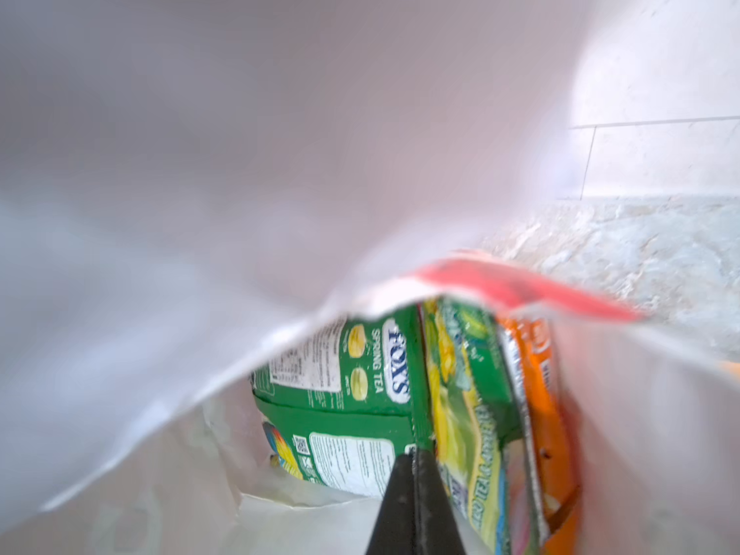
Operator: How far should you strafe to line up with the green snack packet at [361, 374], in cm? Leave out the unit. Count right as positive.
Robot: -2.8
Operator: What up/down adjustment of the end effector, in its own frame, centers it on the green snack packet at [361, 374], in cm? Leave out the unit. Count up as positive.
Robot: -4.2
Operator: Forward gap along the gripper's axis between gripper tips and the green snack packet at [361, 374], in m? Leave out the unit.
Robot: 0.086
